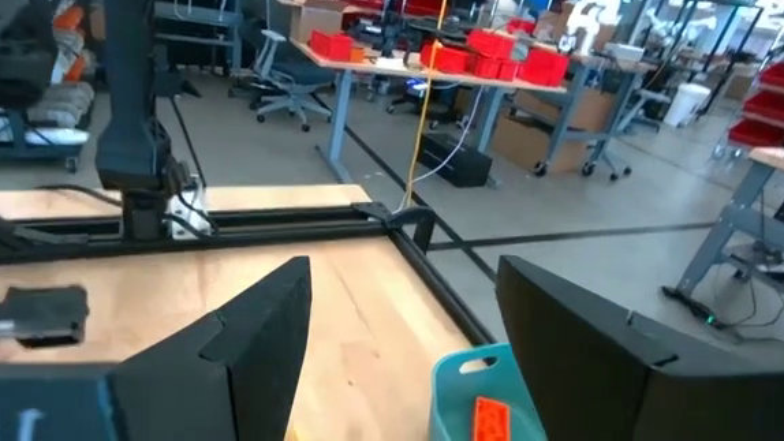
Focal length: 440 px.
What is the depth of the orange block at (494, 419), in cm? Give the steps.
Physical size ≈ 3.3 cm
Endpoints: (474, 419), (508, 419)
Size in the image = 508 - 474 = 34 px
Depth = focal length * physical size / size in the image = 440 * 3.3 / 34 = 42.7 cm
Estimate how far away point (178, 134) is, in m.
3.010
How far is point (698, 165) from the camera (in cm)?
453.7
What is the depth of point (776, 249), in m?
2.169
